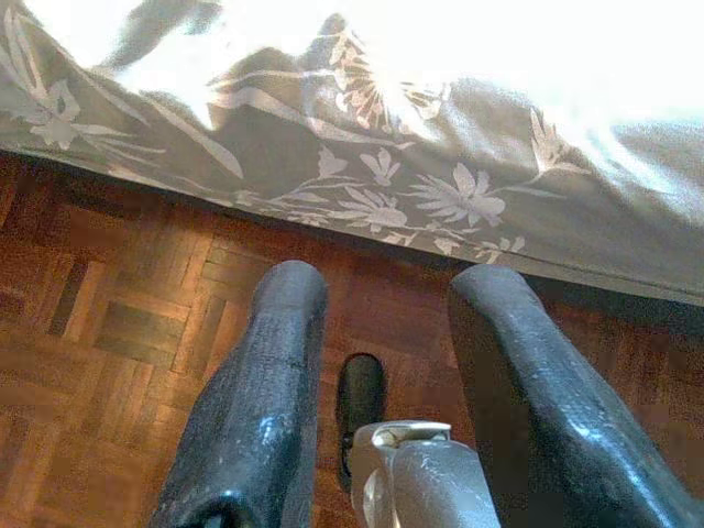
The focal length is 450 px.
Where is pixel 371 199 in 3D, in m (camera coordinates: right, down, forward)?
(0.017, -0.061, 0.416)

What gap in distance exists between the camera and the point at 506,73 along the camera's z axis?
10.90 inches

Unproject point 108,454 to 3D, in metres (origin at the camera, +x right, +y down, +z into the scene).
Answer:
(-0.382, 0.298, 0.683)

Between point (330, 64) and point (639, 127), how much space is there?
0.201 m

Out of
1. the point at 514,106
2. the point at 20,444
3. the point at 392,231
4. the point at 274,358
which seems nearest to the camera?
the point at 274,358

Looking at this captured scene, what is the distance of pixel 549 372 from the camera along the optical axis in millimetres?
63

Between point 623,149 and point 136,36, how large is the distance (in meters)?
0.325

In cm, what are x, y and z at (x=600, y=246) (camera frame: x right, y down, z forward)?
(21.5, -1.5, 38.0)

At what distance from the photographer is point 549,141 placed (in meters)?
0.289

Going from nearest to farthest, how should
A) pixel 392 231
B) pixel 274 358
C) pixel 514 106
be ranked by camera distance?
pixel 274 358
pixel 514 106
pixel 392 231

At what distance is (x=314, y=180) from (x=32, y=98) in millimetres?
243

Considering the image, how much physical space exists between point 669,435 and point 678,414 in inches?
1.39

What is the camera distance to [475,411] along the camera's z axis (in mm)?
88

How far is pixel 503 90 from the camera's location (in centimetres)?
28.0

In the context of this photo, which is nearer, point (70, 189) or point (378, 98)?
point (378, 98)

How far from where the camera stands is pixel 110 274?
0.715m

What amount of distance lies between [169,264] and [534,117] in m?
0.607

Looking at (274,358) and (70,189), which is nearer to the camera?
(274,358)

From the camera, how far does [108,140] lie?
0.392 metres

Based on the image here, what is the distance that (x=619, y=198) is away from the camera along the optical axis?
0.304 m

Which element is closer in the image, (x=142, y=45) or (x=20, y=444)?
(x=142, y=45)

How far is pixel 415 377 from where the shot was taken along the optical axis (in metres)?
0.695

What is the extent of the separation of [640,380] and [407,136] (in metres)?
0.623
